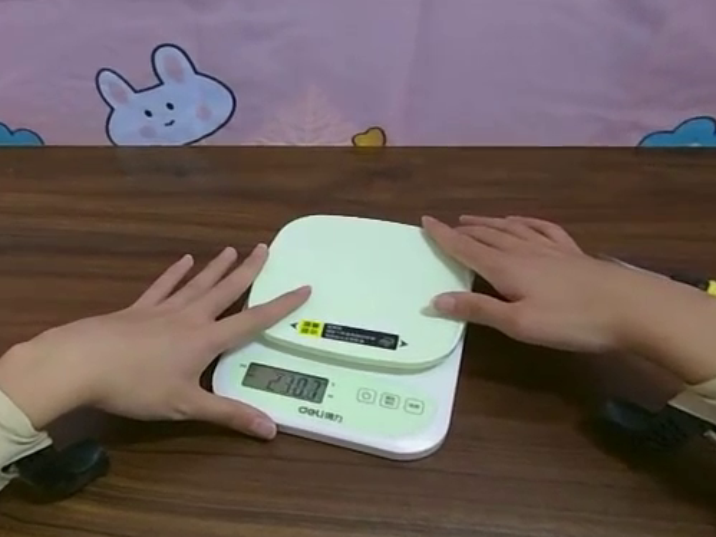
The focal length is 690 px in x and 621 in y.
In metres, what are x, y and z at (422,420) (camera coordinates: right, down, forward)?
(0.037, 0.102, 0.431)

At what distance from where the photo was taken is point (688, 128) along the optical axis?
26.75 inches

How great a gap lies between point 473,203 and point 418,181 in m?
0.052

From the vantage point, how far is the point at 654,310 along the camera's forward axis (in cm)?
42.4

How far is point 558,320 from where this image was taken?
427mm

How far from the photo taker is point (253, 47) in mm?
584

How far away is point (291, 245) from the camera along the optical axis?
0.507 meters

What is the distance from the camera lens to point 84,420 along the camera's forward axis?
14.80 inches

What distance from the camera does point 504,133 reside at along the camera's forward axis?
667mm

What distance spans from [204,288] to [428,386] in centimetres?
16.2

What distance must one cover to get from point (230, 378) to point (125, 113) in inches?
13.28

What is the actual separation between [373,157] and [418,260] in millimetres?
186

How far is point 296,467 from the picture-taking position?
0.411 metres

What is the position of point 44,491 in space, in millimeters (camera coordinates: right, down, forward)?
(-174, 140, 355)

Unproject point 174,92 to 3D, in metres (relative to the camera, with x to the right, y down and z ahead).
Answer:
(-0.165, -0.177, 0.616)

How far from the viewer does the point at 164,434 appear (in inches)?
16.30
